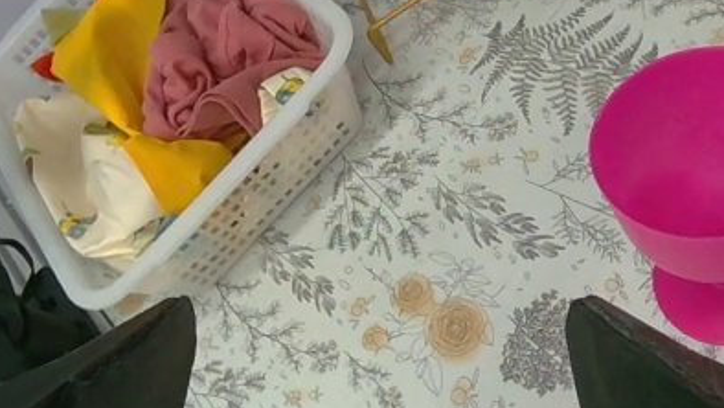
If you covered the right half of this photo with your hand, would most of the pink cup still be visible? -> No.
If the image centre were the origin and the x-axis pointed left, would the pink cup's x value be positive or negative? -> Negative.
